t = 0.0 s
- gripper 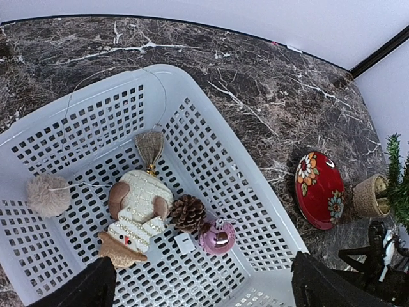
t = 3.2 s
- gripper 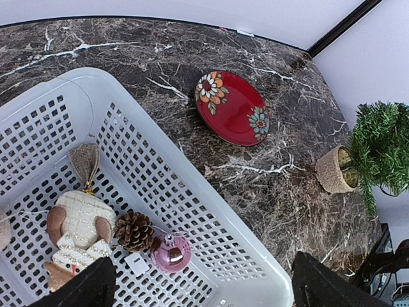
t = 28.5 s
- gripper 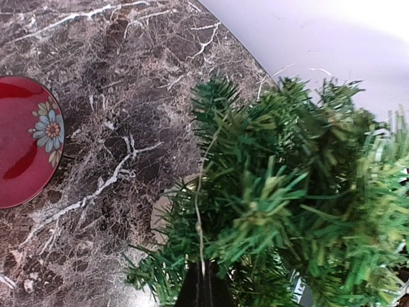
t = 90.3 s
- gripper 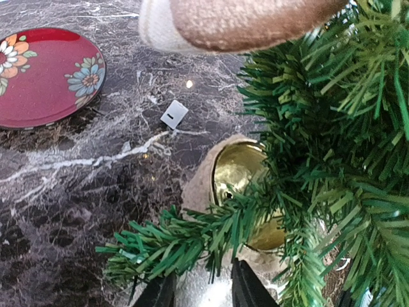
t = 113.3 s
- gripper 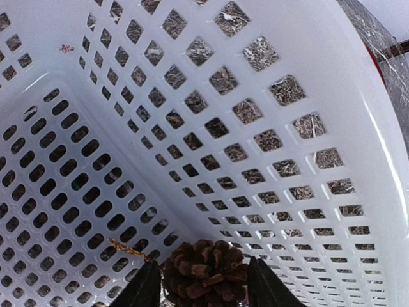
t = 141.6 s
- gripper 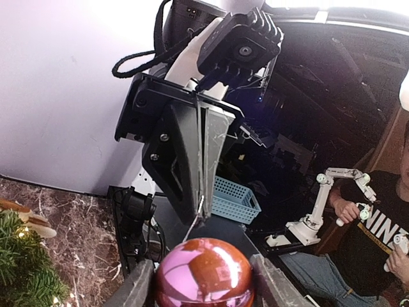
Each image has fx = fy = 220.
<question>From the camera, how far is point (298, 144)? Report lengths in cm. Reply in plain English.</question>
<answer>Maybe 370.8 cm.</answer>
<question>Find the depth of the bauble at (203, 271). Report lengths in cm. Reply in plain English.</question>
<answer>The bauble at (203, 271) sits about 7.7 cm away.</answer>
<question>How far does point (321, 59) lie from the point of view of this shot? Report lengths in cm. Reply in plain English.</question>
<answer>Point (321, 59) sits about 284.7 cm away.</answer>
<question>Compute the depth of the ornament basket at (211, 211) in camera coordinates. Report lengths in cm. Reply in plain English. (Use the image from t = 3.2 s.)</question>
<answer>The camera is 20.3 cm from the ornament basket at (211, 211).</answer>
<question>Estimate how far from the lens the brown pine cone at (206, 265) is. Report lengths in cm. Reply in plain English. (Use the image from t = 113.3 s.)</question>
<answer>Depth: 9.2 cm.</answer>
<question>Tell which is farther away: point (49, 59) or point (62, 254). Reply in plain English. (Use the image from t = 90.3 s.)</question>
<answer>Point (49, 59), I'd say.</answer>
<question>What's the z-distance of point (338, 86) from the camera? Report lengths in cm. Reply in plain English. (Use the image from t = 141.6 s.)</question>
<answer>Close to 285.2 cm.</answer>
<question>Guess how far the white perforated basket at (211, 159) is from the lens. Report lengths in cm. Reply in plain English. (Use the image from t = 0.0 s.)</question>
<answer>26.5 cm from the camera.</answer>
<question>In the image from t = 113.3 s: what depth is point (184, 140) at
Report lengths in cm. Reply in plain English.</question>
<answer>That's 8.2 cm.</answer>
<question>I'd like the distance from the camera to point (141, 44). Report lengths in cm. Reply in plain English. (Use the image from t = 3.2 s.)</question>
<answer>36.6 cm, roughly.</answer>
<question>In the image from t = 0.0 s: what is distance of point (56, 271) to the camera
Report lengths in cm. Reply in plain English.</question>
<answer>The depth is 17.6 cm.</answer>
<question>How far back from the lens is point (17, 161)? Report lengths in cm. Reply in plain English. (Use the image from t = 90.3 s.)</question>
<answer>Depth: 14.4 cm.</answer>
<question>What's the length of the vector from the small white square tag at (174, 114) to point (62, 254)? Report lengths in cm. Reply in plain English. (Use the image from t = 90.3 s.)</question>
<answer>About 18.5 cm apart.</answer>
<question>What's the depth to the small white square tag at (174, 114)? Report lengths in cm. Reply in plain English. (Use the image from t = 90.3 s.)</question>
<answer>24.9 cm from the camera.</answer>
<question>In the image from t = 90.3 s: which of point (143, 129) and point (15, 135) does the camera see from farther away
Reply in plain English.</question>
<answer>The farther one is point (143, 129).</answer>
